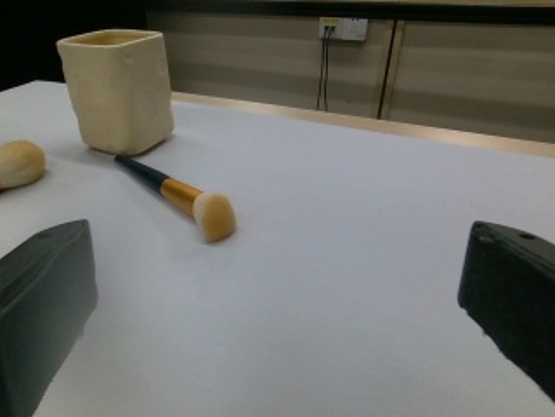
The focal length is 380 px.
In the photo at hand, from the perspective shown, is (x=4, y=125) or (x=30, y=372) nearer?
(x=30, y=372)

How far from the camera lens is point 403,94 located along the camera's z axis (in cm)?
146.0

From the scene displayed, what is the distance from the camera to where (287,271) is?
24.2 cm

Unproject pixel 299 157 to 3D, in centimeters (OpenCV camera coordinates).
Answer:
(2.1, -5.1, 38.2)

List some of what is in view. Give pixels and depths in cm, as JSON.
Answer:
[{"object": "cup", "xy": [118, 86], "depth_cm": 32.8}]

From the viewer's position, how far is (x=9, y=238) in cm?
25.9

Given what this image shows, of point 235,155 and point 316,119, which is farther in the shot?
point 316,119

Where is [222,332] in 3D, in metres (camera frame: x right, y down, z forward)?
(-0.030, 0.067, 0.200)

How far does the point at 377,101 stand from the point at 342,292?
4.562ft

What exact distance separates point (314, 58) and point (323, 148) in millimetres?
1199

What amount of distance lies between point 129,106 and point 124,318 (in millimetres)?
217

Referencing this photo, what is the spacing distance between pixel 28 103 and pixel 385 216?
52.4 cm

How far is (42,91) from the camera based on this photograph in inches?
22.35

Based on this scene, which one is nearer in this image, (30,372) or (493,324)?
(30,372)

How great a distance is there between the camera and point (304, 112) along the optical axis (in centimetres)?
56.1

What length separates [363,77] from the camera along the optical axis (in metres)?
1.46

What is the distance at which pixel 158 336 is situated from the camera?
7.72 inches

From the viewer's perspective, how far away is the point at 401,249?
0.27 metres
